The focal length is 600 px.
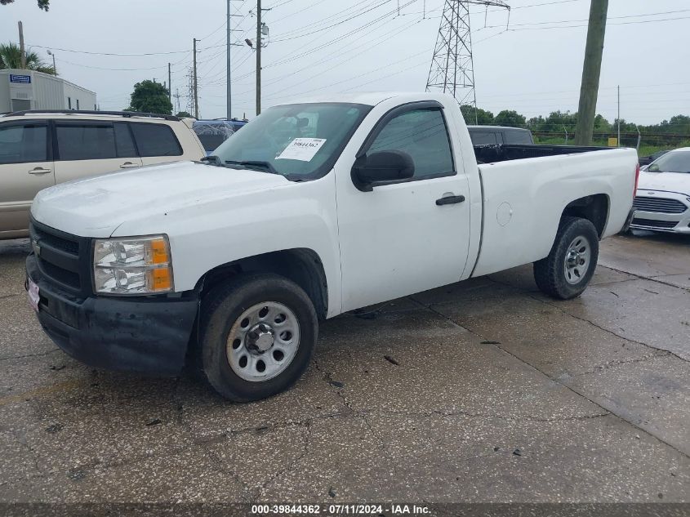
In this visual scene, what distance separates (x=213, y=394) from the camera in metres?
3.54

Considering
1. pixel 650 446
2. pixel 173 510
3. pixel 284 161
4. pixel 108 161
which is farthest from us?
pixel 108 161

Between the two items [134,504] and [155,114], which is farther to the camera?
[155,114]

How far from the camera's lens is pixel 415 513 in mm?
2684

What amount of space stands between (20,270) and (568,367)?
19.0 feet

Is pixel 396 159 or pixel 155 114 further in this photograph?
pixel 155 114

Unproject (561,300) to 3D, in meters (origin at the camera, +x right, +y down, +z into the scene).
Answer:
(2.11, 0.41, 5.83)

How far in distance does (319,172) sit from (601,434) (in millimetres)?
2264

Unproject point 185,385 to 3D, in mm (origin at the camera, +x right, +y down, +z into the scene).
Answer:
(-1021, 817, 3840)

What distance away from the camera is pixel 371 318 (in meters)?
5.26

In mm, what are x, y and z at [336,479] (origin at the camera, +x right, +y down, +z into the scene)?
(-44, 1074, 2904)

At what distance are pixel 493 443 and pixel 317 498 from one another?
3.49ft

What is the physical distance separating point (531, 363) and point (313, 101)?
2576 mm

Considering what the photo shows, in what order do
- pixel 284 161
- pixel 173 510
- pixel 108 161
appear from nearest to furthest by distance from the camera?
1. pixel 173 510
2. pixel 284 161
3. pixel 108 161

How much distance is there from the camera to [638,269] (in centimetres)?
742

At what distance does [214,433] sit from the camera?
3.29 metres

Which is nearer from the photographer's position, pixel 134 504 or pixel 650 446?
pixel 134 504

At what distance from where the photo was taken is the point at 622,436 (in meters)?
3.38

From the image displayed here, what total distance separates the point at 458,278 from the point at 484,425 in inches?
59.3

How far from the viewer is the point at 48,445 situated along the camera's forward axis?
10.2 feet

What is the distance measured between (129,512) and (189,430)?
0.70 metres

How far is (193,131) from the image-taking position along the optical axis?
8.09 meters

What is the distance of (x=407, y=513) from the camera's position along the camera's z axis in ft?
8.80
